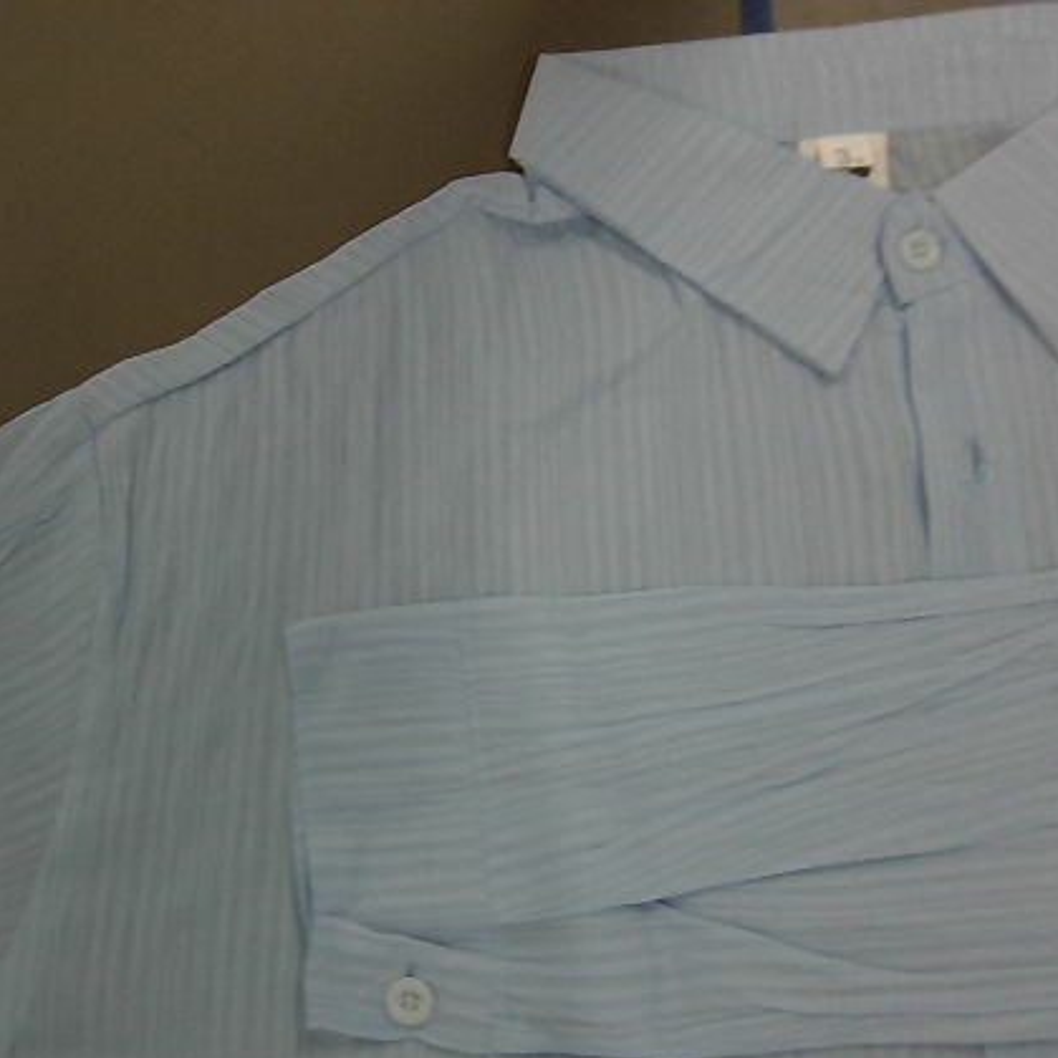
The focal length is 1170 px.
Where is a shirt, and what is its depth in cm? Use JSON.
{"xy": [688, 493], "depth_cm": 33.4}
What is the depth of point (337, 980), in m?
0.31
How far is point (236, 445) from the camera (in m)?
0.35
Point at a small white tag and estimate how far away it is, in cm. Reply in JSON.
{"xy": [849, 152], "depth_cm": 35.4}
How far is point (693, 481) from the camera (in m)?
0.33
